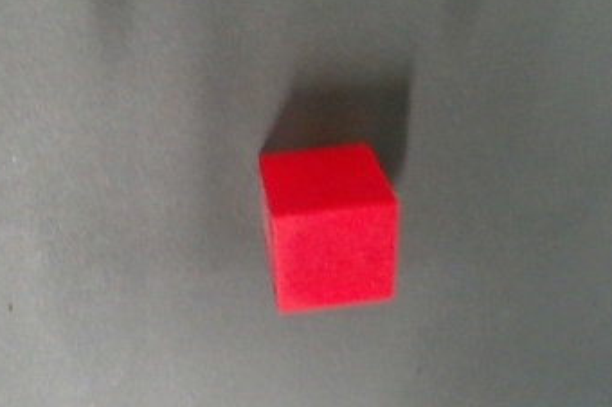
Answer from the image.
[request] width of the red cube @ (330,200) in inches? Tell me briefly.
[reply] The real-world width of the red cube @ (330,200) is close to 1.4 inches.
